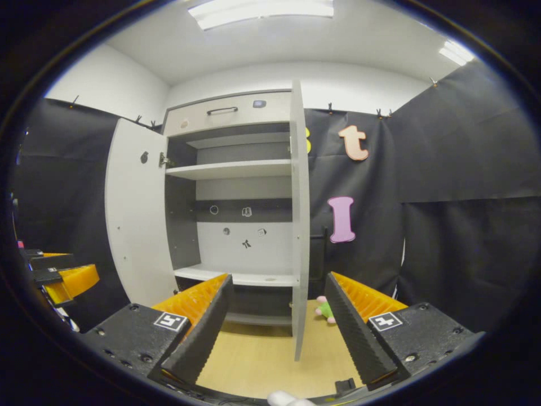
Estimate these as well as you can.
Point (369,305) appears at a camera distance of 8.2 cm.
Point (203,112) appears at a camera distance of 57.4 cm.
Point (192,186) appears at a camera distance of 84.7 cm.
